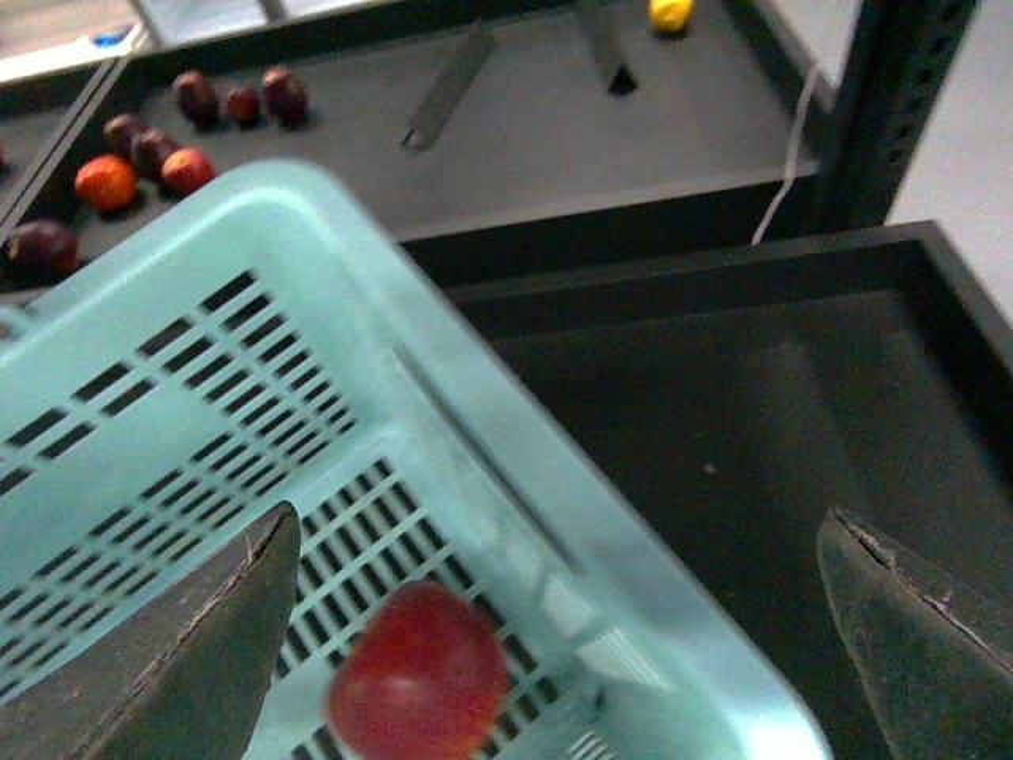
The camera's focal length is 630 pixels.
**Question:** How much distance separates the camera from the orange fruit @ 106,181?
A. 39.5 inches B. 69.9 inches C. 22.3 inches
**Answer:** A

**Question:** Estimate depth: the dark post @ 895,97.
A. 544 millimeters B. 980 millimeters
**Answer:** A

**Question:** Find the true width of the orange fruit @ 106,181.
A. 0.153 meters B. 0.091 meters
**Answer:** B

